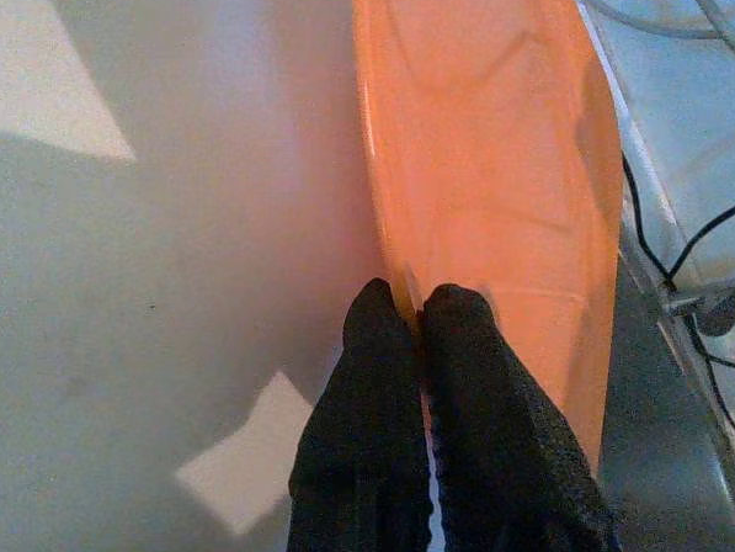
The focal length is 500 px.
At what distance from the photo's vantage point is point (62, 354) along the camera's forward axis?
8.2 cm

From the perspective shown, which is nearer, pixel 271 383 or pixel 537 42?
pixel 271 383

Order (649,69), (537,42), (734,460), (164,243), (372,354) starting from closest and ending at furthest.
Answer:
(372,354) → (164,243) → (537,42) → (649,69) → (734,460)

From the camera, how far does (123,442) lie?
0.084 meters

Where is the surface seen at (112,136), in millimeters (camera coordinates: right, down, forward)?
(-48, -26, 95)

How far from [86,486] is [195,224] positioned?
0.050m

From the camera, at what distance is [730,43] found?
375 mm

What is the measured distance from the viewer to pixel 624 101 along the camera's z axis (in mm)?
435

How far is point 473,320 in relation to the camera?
0.262 ft

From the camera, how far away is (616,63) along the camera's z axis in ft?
1.366

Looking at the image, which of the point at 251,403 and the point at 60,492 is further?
the point at 251,403

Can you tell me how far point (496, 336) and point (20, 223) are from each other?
7.8 centimetres

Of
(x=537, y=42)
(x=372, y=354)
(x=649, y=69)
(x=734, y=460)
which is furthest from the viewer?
(x=734, y=460)

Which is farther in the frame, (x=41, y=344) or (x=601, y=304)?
(x=601, y=304)

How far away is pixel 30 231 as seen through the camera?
0.082 meters

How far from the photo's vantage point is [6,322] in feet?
0.255

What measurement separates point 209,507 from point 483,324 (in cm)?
5.8

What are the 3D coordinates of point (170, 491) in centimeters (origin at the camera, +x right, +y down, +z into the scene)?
(-3.4, 3.7, 8.6)

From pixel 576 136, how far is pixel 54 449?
205 mm

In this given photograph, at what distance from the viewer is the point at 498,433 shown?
6.3 centimetres

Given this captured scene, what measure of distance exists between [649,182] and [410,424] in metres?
0.492

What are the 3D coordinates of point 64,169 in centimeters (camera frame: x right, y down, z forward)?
(-5.3, -1.9, 8.8)

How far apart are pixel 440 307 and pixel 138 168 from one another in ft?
0.208
